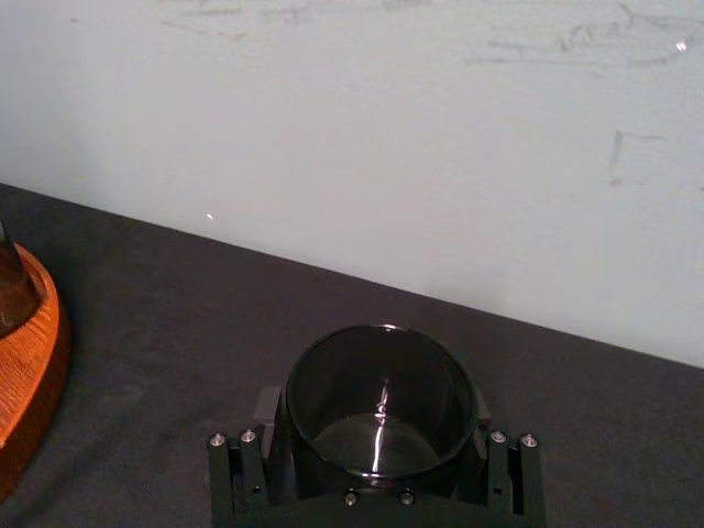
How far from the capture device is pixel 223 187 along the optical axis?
0.315 meters

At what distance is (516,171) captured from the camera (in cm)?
23.6

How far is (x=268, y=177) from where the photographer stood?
29.6cm

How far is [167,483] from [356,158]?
0.197 meters

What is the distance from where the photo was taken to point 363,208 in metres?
0.283

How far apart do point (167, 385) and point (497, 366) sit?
0.184 metres

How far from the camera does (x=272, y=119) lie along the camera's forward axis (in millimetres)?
272

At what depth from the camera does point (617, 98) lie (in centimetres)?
20.2

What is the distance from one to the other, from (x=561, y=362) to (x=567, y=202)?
9.5 centimetres

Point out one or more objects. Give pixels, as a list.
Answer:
- glass (381, 402)

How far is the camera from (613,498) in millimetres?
191

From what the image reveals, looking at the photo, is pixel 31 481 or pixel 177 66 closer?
pixel 31 481

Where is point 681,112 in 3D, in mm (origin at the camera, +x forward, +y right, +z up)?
(196, 149, 72)

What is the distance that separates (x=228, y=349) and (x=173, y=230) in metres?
0.159

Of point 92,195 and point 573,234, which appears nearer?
point 573,234

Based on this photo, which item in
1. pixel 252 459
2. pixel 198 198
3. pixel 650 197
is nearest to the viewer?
pixel 252 459

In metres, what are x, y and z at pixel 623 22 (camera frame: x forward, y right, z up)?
(0.186, 0.117, 0.108)

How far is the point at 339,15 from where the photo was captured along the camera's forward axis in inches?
8.87
